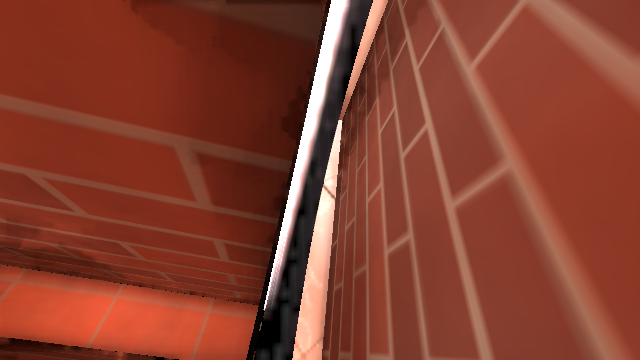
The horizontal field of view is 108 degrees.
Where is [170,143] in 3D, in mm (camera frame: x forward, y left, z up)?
(121, 77, 19)

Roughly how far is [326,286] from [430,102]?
519 mm

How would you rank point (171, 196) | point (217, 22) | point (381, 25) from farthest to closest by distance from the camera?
point (381, 25) > point (171, 196) > point (217, 22)

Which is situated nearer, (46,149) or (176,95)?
(176,95)

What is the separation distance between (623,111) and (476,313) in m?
0.148

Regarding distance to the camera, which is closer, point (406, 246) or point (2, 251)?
point (406, 246)

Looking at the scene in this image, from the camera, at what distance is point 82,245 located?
0.306m

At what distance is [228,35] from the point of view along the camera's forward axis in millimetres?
75

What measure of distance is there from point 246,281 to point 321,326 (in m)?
0.310

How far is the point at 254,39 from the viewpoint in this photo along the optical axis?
0.247 ft

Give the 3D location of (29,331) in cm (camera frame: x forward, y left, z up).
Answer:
(46.3, 56.9, -29.7)

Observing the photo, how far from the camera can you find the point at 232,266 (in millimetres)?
306

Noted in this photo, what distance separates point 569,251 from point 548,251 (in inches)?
0.41

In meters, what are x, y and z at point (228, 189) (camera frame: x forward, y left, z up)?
(0.152, 0.059, -0.006)

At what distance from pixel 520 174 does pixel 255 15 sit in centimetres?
19.0

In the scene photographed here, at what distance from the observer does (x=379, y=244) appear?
1.207 feet

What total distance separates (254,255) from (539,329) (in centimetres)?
23.1

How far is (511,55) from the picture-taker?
195 millimetres

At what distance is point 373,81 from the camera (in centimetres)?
63.5

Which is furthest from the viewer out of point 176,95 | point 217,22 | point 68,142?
point 68,142

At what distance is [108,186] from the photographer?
0.167 m

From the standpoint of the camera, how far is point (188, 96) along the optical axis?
9.6cm

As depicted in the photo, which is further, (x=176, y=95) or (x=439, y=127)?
(x=439, y=127)
